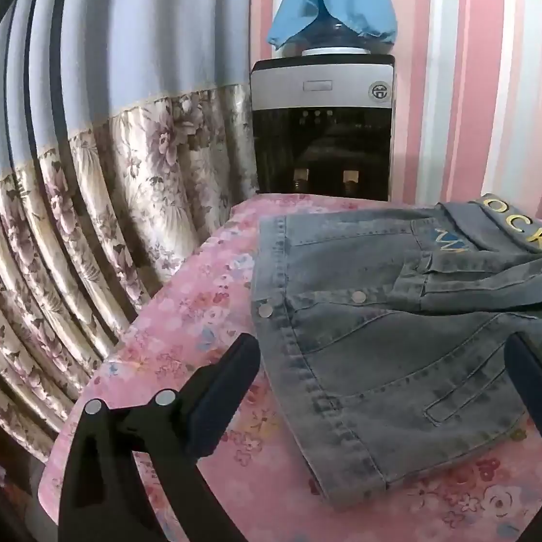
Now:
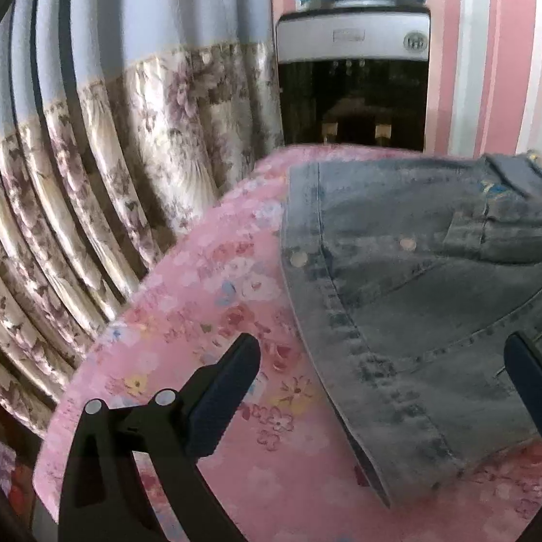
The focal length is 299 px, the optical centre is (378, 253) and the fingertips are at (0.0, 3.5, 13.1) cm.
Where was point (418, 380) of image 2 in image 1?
[359, 413]
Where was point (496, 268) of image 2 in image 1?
[432, 319]
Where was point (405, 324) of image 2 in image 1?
[353, 367]
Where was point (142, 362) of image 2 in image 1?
[137, 395]
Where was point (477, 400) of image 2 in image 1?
[407, 429]
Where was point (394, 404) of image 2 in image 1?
[336, 431]
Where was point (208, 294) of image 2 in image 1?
[191, 339]
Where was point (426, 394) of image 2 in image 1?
[364, 424]
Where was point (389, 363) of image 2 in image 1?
[337, 399]
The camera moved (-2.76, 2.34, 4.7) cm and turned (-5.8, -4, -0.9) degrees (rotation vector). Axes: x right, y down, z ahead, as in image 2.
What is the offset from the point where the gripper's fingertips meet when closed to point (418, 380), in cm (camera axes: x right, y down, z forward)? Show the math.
In image 1: (359, 413)
Lens distortion: too large to triangulate
Depth ≈ 17.7 cm
Right of the camera ≈ 2.5 cm
Down from the camera ≈ 8.1 cm
From the fingertips = (right, down, depth) - fingertips = (2.5, 8.1, 17.7) - (0.0, 3.5, 13.1) = (2.5, 4.6, 4.6) cm
If I closed now, would that point be between the fingertips? no
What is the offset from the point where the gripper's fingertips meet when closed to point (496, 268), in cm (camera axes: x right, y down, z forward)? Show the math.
In image 1: (432, 319)
Lens distortion: too large to triangulate
Depth ≈ 25.6 cm
Right of the camera ≈ 10.7 cm
Down from the camera ≈ 1.4 cm
From the fingertips = (right, down, depth) - fingertips = (10.7, 1.4, 25.6) - (0.0, 3.5, 13.1) = (10.7, -2.1, 12.5) cm
If I closed now, would that point be between the fingertips? no
